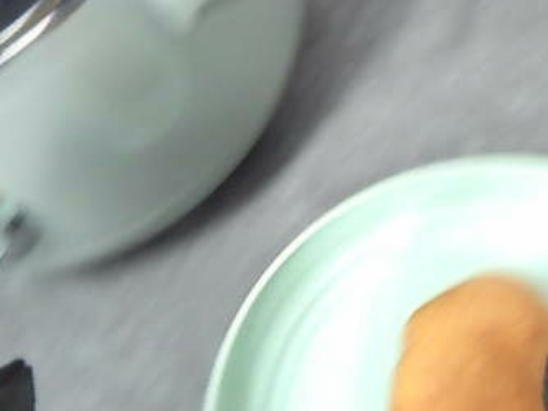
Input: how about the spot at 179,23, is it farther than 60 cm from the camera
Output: no
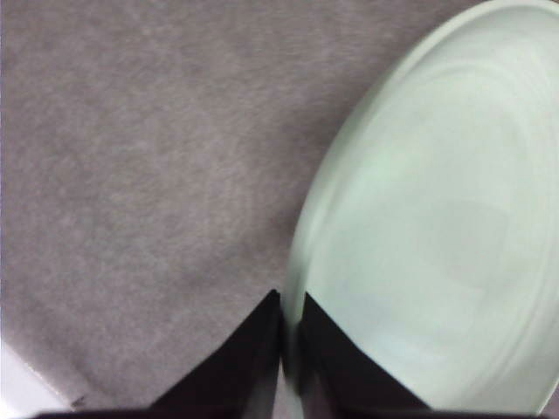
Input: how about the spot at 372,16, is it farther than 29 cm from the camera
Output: no
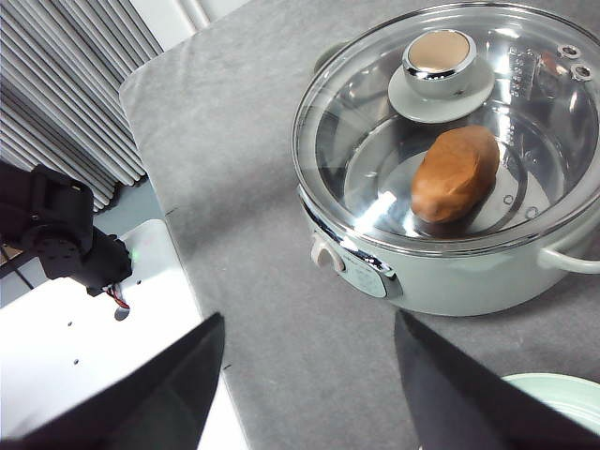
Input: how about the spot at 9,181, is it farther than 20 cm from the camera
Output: yes
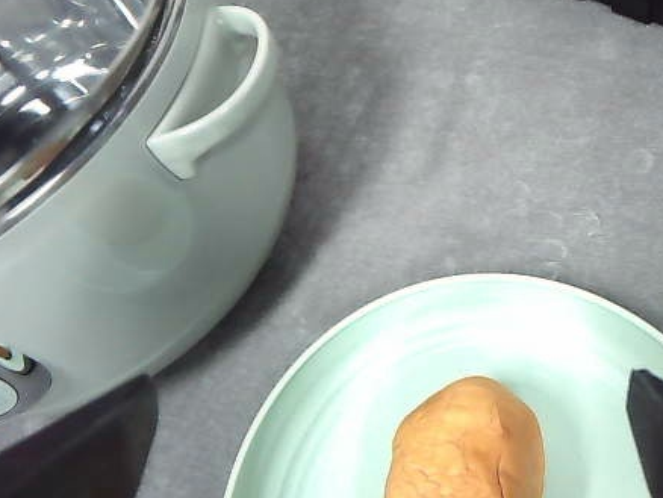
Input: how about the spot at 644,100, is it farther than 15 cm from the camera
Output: yes
